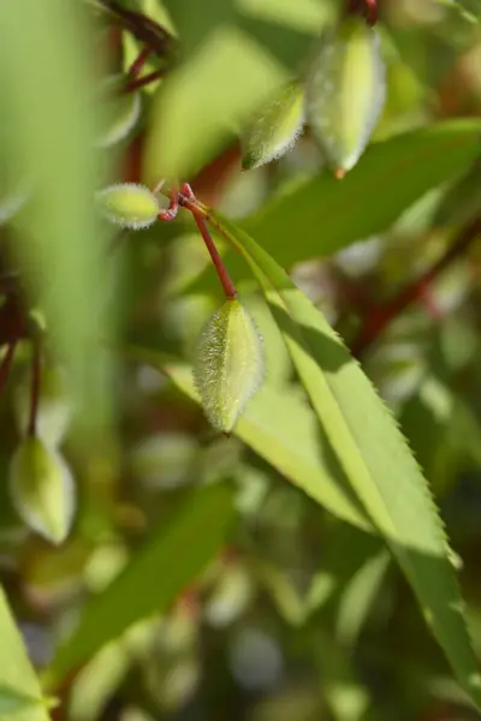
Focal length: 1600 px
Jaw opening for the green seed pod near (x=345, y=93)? 8 millimetres
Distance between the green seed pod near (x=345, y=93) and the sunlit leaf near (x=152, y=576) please 97 millimetres
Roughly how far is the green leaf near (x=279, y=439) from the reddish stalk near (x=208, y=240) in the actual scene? 46 millimetres
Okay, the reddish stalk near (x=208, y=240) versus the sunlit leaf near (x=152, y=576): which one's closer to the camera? The reddish stalk
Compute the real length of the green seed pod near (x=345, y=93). 17 millimetres
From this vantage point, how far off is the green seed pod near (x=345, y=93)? 168 millimetres
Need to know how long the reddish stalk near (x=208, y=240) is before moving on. 14 millimetres
